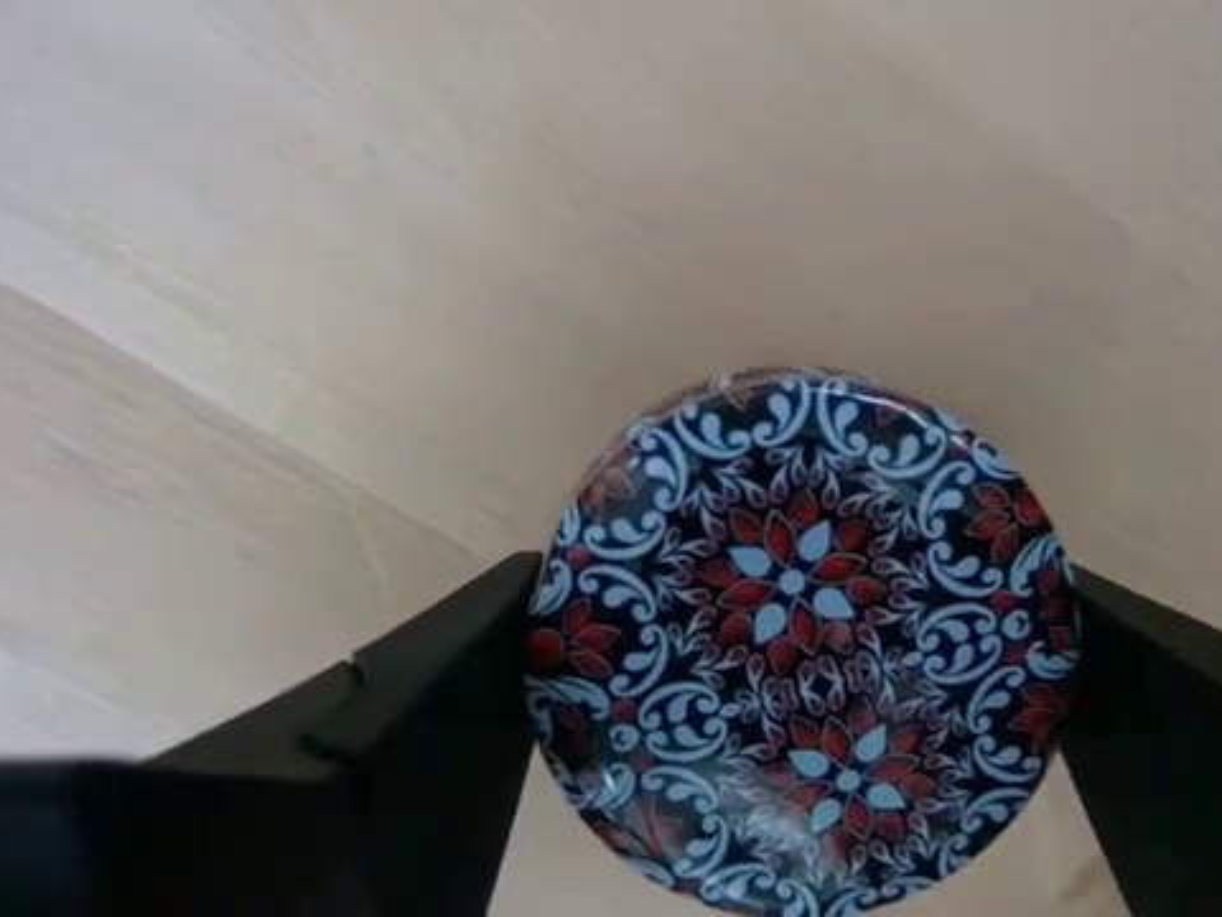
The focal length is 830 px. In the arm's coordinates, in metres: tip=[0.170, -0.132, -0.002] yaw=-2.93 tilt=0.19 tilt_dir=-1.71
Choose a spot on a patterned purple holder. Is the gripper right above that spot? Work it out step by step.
Patterned purple holder: at (795, 635)
Where the gripper would land: (799, 596)
Error right in the image ≈ -0.003 m
Error up in the image ≈ 0.004 m
Image right, in the arm's axes = (cos(yaw), sin(yaw)) = (cos(-2.93), sin(-2.93)) = (-0.978, -0.210)
Image up, in the arm's axes = (-sin(yaw), cos(yaw)) = (0.210, -0.978)
Move = error right · image right + error up · image up = -0.003 · (-0.978, -0.210) + 0.004 · (0.210, -0.978) = (0.004, -0.003) m
Target = tip + move = (0.170, -0.132) + (0.004, -0.003) = (0.174, -0.135) m
Distance to move = √(0.004² + (-0.003)²) = 0.005 m
Lined up (within 0.02 m)? 0.005 < 0.02, so yes
